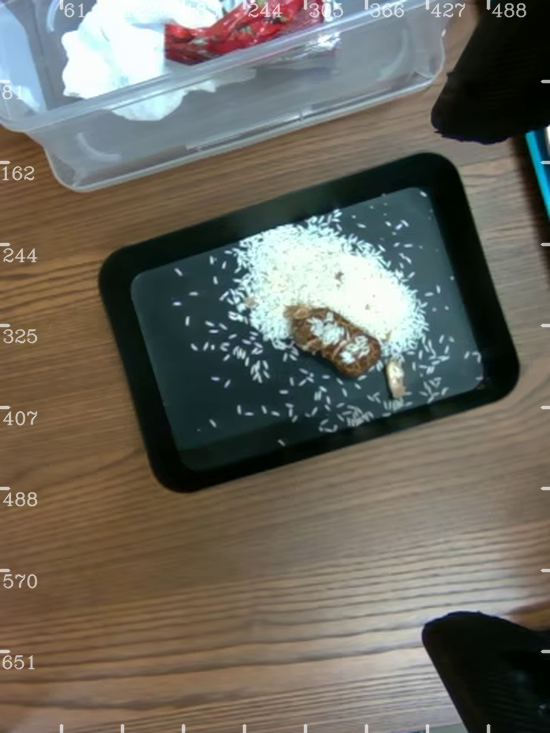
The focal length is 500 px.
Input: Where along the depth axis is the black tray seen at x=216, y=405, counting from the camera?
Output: 39.5 centimetres
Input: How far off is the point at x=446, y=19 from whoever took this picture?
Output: 37.8 centimetres
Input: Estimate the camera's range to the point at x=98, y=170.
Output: 40.5 centimetres
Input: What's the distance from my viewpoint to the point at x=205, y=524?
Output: 39.4 centimetres
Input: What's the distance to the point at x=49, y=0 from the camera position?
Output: 40.9 centimetres
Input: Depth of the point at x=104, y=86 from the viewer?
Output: 39.2 centimetres
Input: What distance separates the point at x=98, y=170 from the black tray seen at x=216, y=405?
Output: 21.4 centimetres
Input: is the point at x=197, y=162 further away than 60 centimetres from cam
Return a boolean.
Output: false
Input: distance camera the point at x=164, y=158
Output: 40.2 centimetres
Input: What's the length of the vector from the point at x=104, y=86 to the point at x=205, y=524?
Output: 35.6 centimetres
